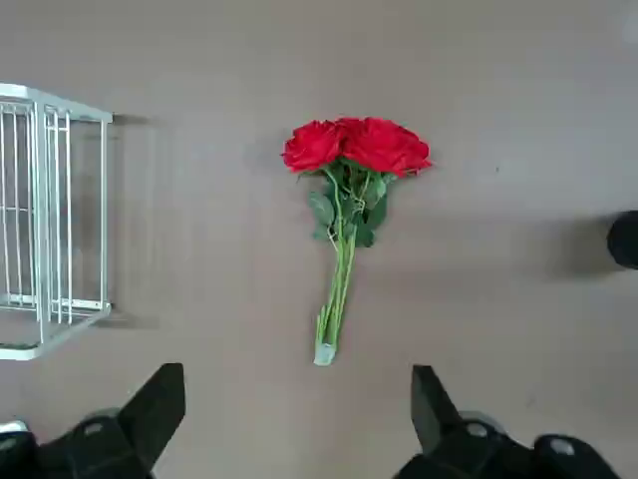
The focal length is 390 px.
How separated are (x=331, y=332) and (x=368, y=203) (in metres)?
0.218

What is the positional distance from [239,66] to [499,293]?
538 millimetres

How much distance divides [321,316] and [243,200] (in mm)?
223

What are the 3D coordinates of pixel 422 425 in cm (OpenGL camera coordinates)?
(3.3, -5.8, -12.5)

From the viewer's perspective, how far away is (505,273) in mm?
615

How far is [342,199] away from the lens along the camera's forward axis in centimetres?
57.0

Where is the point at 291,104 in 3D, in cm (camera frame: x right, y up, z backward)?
(-4.4, 21.3, -58.4)

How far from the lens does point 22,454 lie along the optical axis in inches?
3.57

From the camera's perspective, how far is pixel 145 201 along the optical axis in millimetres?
607

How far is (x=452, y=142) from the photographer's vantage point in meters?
0.588

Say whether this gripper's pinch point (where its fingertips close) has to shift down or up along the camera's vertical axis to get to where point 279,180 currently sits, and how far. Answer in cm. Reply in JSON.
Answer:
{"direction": "up", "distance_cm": 15.1}

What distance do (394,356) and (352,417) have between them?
0.423 feet

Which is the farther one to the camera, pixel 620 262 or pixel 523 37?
pixel 620 262

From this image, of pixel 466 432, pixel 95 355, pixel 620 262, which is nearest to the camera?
pixel 466 432

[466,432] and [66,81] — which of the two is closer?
[466,432]

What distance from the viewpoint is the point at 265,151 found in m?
0.595

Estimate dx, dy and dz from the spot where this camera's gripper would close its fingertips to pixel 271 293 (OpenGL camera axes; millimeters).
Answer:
(-71, -28, -471)

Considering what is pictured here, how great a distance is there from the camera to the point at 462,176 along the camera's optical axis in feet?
1.954

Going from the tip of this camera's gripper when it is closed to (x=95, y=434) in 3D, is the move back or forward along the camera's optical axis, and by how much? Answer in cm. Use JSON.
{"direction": "back", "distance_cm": 6.1}

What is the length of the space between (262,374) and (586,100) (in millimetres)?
663

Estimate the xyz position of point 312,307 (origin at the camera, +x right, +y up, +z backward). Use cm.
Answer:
(-1.3, -10.2, -63.0)

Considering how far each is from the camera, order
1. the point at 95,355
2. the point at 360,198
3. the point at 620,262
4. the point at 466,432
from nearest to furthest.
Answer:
the point at 466,432, the point at 360,198, the point at 620,262, the point at 95,355

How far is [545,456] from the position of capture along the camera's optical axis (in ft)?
0.290

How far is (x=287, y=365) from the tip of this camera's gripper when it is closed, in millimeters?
512

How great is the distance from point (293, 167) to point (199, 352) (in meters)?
0.351

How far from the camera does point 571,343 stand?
0.629 meters

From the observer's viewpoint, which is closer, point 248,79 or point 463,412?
point 248,79
